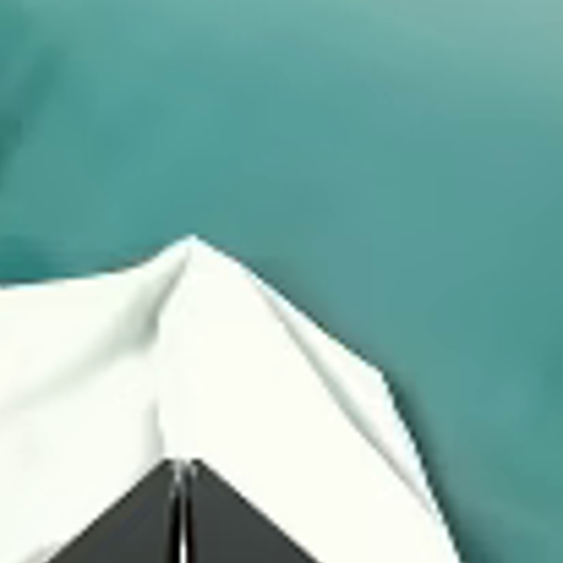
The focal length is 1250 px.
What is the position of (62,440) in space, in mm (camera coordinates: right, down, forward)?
(-101, 74, 576)

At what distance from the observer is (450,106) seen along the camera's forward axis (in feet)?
2.027

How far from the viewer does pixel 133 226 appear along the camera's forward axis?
2.078 ft

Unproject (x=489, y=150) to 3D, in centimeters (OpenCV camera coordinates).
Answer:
(9.6, -6.1, 60.4)

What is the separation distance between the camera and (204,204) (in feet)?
2.063

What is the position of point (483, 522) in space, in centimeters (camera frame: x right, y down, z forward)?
(8.3, 10.1, 53.7)

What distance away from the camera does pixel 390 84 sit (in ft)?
2.069

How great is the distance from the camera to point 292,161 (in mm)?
626

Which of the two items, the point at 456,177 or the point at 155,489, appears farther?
the point at 456,177

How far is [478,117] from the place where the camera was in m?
0.612

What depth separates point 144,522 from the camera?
142 millimetres

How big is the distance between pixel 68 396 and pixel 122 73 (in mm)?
189

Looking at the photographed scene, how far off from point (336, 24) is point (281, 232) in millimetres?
118

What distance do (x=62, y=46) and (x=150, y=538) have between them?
1.912 feet

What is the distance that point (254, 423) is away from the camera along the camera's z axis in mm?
543

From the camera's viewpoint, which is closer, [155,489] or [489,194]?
[155,489]

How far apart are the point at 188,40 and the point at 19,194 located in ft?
0.400

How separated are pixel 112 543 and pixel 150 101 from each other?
0.542 metres

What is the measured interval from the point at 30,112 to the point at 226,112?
11.3 centimetres

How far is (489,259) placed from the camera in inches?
22.93
